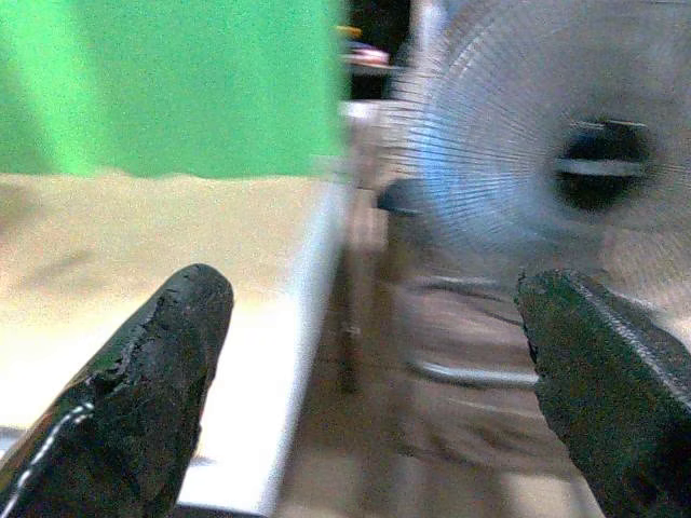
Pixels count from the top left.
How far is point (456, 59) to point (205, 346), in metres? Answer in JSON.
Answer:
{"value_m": 0.440}
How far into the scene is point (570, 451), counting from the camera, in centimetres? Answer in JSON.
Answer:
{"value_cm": 8.2}
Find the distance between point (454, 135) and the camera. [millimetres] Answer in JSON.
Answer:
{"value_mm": 466}
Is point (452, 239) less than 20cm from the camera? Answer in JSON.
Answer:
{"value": false}
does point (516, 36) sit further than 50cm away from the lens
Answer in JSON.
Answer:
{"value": false}
